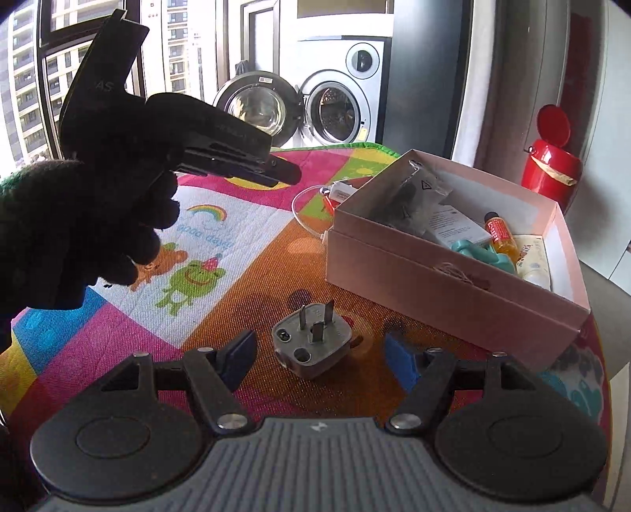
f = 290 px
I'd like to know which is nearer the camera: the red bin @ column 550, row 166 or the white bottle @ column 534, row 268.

The white bottle.

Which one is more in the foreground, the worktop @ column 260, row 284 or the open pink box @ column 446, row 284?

The open pink box.

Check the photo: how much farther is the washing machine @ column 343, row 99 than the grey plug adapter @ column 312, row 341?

Roughly 118.4 cm.

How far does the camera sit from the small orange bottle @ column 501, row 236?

Roughly 25.9 cm.

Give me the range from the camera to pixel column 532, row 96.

Roughly 86.4 cm.

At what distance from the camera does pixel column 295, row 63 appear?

Roughly 136.6 cm.

